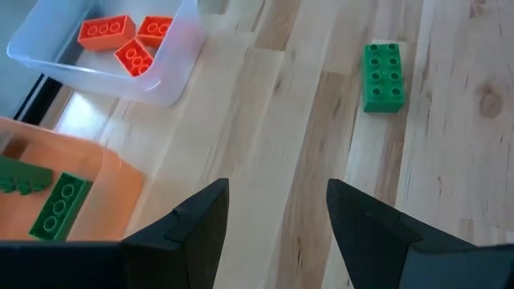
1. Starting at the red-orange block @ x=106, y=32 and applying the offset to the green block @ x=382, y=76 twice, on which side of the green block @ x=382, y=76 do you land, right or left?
right
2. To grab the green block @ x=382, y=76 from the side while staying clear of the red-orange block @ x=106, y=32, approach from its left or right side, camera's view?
right
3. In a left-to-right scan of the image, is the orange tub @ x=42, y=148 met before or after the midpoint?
before
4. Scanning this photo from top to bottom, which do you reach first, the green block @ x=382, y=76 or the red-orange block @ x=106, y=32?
the red-orange block
